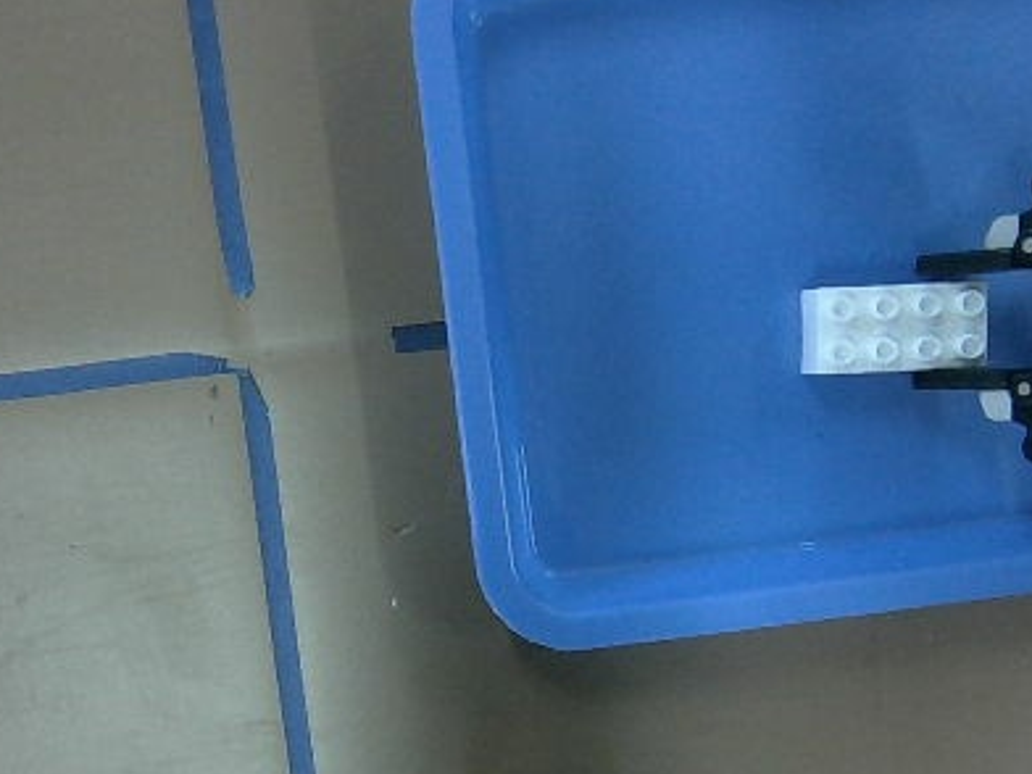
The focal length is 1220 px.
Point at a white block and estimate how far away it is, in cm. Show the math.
Position in the image: (872, 325)
Opposite edges: (805, 332), (986, 325)
Span in pixels = √((986 - 805)² + (332 - 325)²) = 181 px
Real span ≈ 6.7 cm
Depth = focal length · real span / span in pixels = 1220 · 6.7 / 181 = 45.2 cm
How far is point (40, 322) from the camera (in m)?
0.467
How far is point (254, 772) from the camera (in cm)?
49.4
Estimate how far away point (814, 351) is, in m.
0.460
